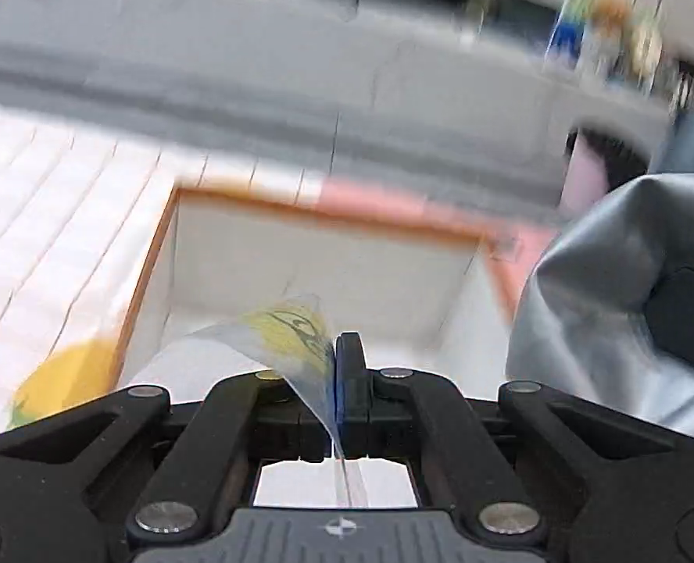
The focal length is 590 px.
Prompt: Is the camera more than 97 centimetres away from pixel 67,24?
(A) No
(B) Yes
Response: B

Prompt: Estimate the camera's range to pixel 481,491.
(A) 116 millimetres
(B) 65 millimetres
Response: B

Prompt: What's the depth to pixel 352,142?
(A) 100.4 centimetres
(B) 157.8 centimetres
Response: B

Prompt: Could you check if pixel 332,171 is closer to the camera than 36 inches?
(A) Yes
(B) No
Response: B

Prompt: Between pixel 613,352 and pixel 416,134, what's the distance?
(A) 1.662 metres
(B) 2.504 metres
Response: A

